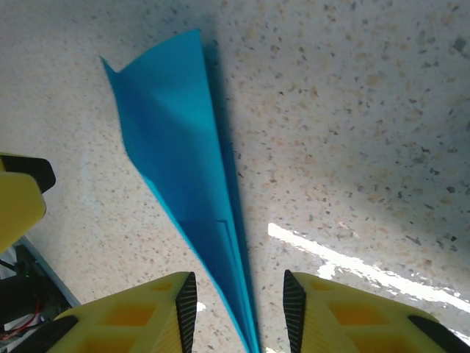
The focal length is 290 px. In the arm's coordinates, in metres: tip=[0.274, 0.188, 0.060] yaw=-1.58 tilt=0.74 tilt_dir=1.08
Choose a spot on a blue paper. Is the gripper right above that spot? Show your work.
Blue paper: at (172, 143)
Going straight down, the gripper lands at: (314, 239)
Error right in the image ≈ -0.087 m
Error up in the image ≈ 0.045 m
Image right, in the arm's axes = (cos(yaw), sin(yaw)) = (cos(-1.58), sin(-1.58)) = (-0.009, -1.000)
Image up, in the arm's axes = (-sin(yaw), cos(yaw)) = (1.000, -0.009)
Move = error right × image right + error up × image up = -0.087 × (-0.009, -1.000) + 0.045 × (1.000, -0.009) = (0.046, 0.087) m
Goal = tip + move = (0.274, 0.188) + (0.046, 0.087) = (0.320, 0.275) m
Length of the move = √(0.046² + 0.087²) = 0.098 m
Lined up (within 0.02 m)? 0.098 ≥ 0.02, so no
